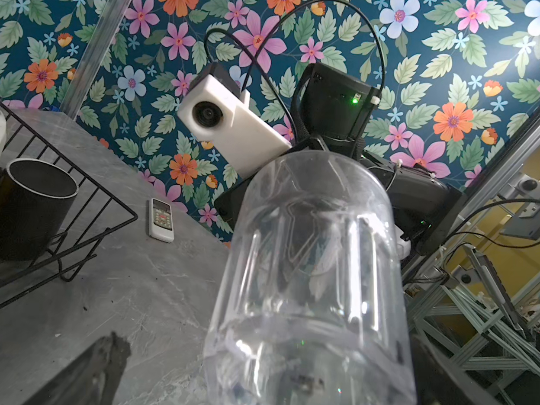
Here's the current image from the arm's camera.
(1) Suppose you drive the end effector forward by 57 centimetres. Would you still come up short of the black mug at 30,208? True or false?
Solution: false
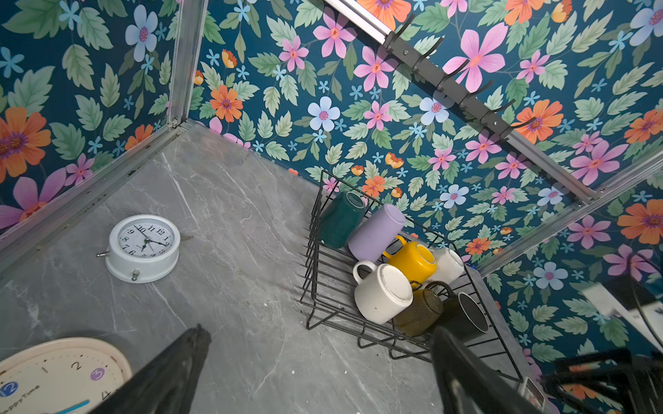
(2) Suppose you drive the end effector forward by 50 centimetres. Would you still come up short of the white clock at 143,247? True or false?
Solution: false
